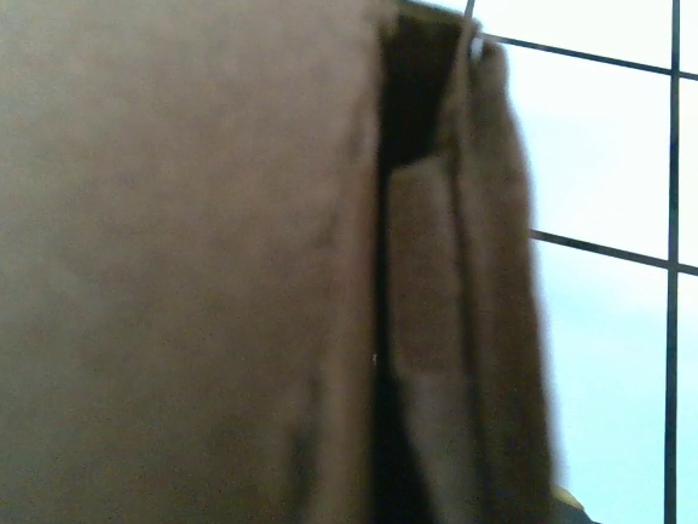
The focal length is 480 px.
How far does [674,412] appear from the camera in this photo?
0.538 ft

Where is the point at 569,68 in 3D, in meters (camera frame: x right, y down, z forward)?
(0.103, -0.091, 0.223)

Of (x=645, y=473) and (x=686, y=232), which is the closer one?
(x=645, y=473)

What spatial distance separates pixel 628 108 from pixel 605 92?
1.2 centimetres

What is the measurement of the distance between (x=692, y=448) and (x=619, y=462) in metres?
0.026

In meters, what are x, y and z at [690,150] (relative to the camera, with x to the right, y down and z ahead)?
(0.148, -0.048, 0.205)

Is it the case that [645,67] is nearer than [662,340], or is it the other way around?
[662,340]

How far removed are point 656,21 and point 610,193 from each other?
0.346ft

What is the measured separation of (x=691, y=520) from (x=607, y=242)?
3.91 inches

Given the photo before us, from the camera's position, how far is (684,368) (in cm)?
17.0

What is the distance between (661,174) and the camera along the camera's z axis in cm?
20.1

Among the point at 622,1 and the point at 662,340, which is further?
the point at 622,1

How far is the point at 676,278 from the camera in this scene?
18.3cm

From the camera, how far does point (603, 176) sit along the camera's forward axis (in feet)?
0.658

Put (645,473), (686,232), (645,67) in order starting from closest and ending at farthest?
1. (645,473)
2. (686,232)
3. (645,67)

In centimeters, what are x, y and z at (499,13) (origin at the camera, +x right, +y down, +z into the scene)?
(7.4, -12.3, 23.6)

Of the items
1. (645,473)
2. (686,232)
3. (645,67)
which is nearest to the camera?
(645,473)

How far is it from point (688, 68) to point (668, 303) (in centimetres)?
12.1

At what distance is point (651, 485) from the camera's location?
0.509ft

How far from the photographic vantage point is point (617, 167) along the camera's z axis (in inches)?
7.95

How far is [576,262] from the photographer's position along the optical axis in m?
0.186

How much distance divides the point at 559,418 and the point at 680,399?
0.045 m

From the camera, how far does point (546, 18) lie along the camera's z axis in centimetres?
23.5
